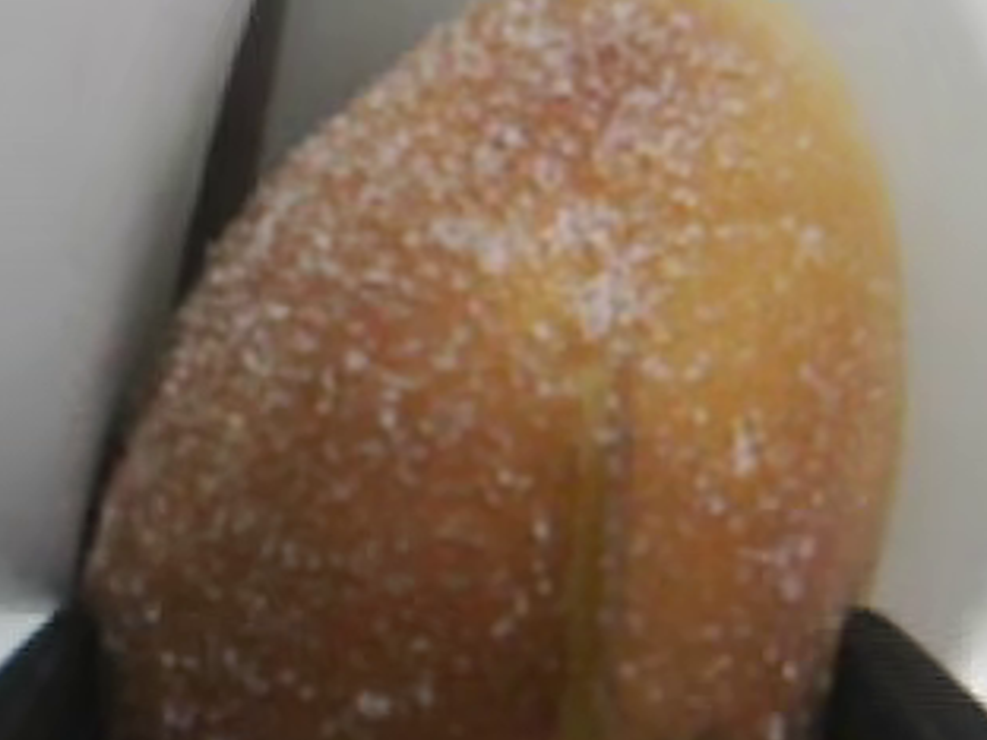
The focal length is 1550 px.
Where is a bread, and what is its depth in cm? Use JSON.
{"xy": [498, 589], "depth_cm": 10.1}
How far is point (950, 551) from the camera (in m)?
0.142
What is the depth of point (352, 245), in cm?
10.7
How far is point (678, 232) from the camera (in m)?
0.106
